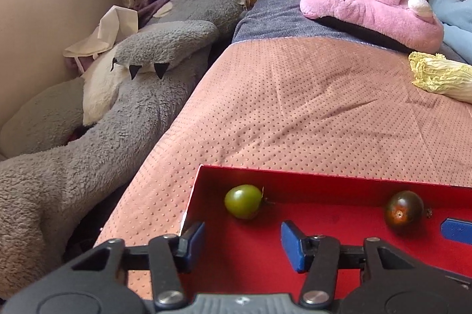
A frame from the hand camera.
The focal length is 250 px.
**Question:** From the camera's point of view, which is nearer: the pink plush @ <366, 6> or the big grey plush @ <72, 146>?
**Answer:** The pink plush

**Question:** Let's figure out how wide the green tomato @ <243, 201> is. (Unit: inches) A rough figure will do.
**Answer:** 1in

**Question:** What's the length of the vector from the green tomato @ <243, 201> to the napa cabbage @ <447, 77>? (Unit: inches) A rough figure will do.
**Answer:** 18in

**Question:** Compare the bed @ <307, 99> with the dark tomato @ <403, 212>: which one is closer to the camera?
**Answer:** The dark tomato

